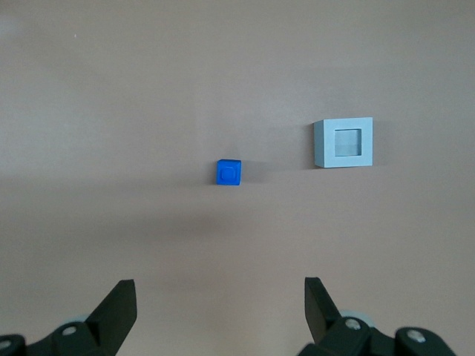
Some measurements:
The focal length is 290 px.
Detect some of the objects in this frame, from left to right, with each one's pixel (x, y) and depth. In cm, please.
- blue cube: [228, 170], 54.8 cm
- light blue square block: [338, 142], 54.3 cm

